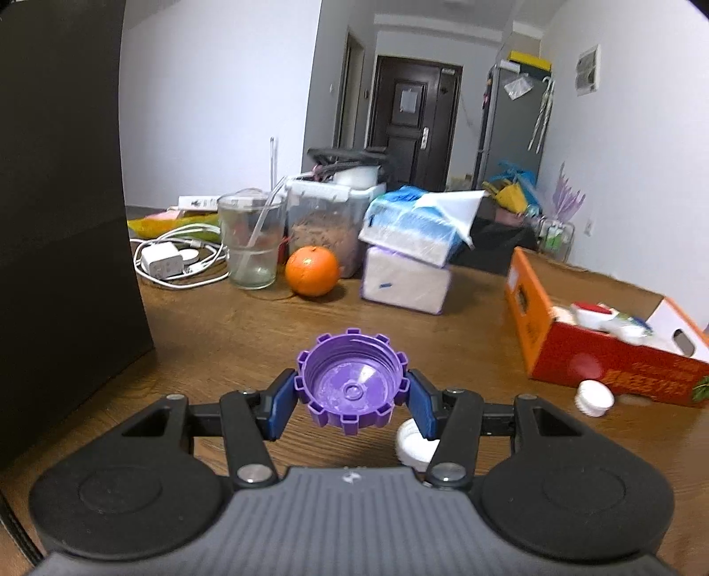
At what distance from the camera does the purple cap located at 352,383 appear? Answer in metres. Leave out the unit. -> 0.147
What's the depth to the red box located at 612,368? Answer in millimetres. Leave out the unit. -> 259
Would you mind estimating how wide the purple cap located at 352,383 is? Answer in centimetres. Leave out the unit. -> 4.8
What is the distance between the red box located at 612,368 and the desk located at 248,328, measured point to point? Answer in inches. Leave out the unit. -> 15.0
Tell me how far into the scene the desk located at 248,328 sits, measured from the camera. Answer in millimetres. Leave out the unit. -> 326
